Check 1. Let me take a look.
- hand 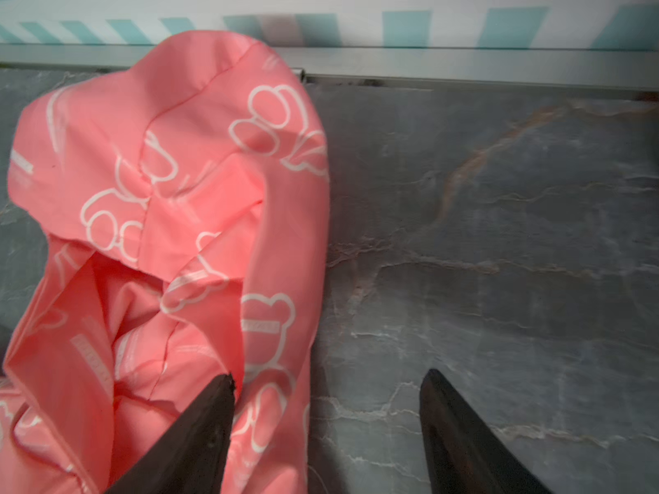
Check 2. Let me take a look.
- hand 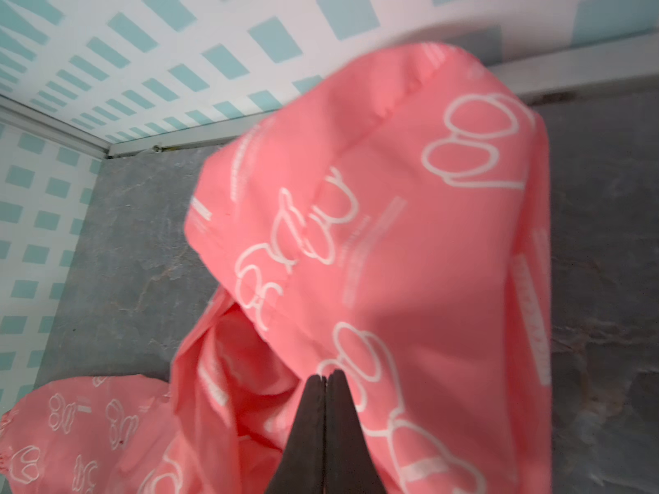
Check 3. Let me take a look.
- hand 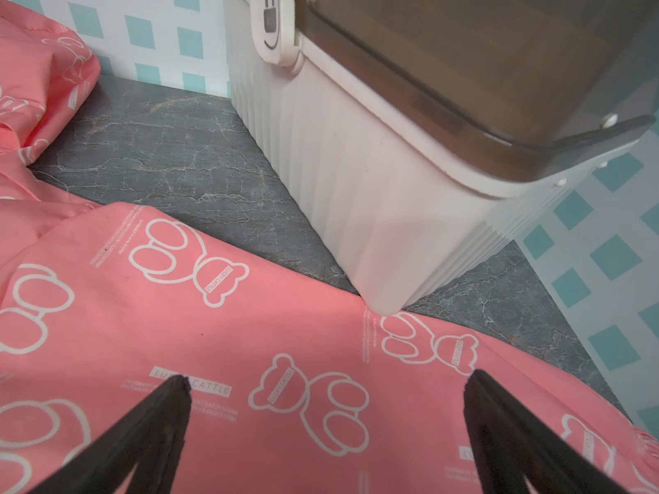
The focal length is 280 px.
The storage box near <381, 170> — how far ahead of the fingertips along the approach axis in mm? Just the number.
93
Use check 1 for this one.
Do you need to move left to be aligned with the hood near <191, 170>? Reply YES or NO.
YES
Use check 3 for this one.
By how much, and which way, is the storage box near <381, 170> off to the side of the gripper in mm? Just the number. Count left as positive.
-31
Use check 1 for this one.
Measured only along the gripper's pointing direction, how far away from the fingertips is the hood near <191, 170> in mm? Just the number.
64
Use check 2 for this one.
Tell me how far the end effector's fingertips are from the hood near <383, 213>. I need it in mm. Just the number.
65
